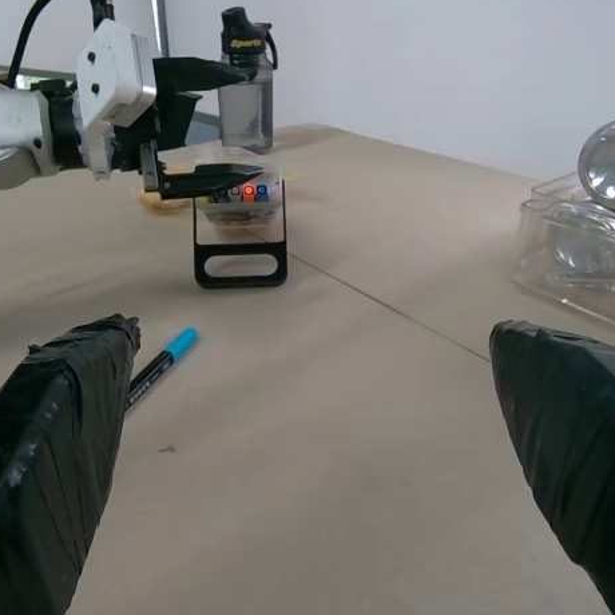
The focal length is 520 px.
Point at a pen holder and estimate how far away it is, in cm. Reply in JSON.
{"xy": [242, 226], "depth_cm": 43.3}
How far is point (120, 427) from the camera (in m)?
0.093
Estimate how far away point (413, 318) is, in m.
0.378
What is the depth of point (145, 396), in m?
0.316
